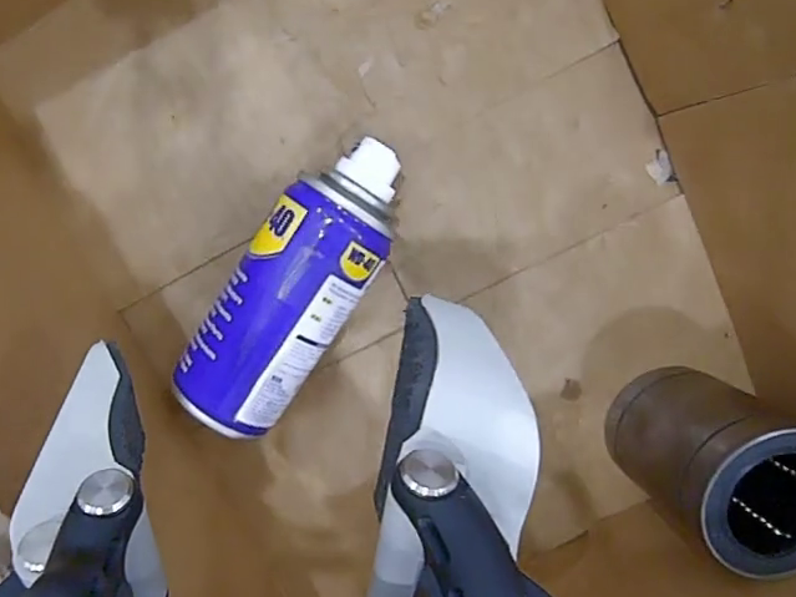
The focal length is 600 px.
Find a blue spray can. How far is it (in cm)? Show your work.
Position in the image: (293, 292)
Edges: (201, 423), (389, 147)
Size in the image = sqrt((389 - 201)^2 + (423 - 147)^2) = 334 px
Physical size ≈ 11.7 cm
Depth = focal length * physical size / size in the image = 600 * 11.7 / 334 = 21.0 cm
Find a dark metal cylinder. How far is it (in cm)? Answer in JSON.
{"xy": [729, 465], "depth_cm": 17.4}
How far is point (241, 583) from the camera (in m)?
0.244
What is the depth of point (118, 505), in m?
0.083
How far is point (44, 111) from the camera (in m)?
0.235
